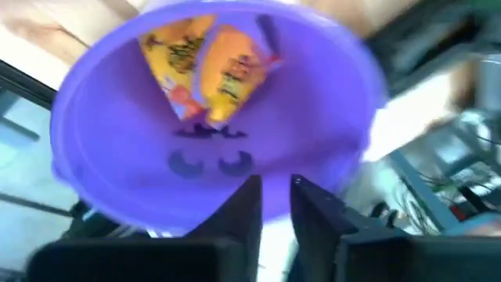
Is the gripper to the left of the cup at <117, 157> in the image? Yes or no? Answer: No
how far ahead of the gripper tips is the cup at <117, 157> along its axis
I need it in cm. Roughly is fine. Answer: 3
